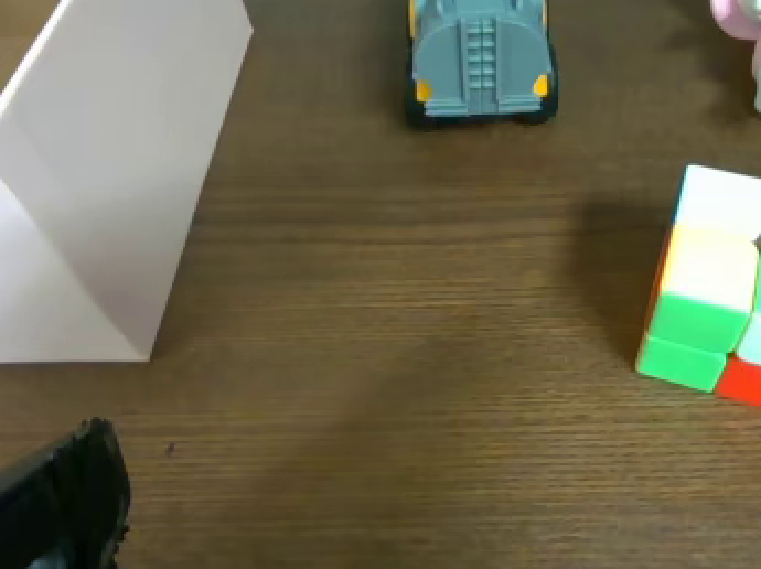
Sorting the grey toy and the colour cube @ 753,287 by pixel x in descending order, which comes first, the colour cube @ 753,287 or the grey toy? the colour cube
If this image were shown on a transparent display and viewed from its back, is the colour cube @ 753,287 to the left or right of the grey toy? left
